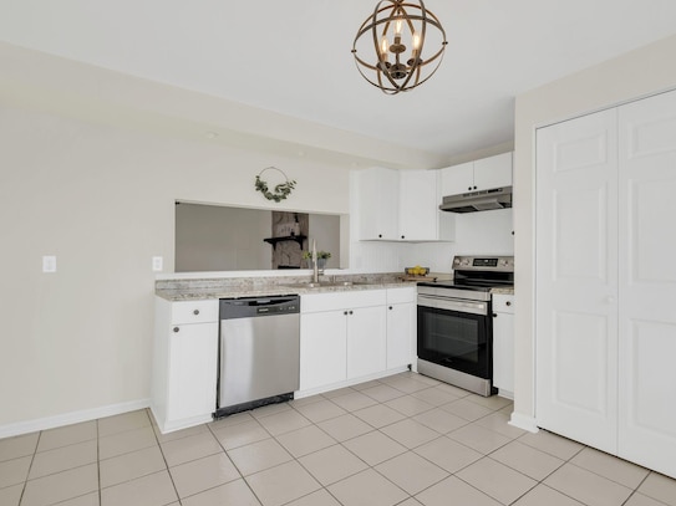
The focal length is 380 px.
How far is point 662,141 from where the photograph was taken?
202 centimetres

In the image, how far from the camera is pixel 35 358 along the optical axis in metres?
2.53

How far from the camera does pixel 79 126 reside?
2666mm

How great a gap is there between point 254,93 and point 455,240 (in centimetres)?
261

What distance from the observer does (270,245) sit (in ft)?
13.1

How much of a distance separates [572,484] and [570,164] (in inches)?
72.2

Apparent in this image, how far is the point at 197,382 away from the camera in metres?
2.58

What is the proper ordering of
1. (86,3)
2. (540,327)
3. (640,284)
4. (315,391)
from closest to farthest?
(86,3) → (640,284) → (540,327) → (315,391)

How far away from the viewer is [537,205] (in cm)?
255

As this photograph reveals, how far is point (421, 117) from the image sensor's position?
311 centimetres

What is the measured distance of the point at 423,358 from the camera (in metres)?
3.69

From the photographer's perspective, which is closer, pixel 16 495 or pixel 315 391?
pixel 16 495

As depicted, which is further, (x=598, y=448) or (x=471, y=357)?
(x=471, y=357)

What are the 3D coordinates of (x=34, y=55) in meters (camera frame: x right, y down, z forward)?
(-1.70, -1.11, 2.12)

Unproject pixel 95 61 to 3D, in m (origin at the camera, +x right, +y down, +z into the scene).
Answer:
(-1.42, -1.12, 2.23)

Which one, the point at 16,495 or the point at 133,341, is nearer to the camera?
the point at 16,495

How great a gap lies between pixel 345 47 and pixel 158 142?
5.58 ft

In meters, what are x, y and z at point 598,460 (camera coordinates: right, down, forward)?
(1.50, 1.20, 2.16)

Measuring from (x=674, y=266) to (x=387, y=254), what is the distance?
2.75 m

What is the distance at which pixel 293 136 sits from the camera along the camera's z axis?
304 cm

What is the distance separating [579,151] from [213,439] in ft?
9.63

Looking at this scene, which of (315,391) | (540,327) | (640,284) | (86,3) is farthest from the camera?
(315,391)

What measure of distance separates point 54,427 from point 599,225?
12.3ft
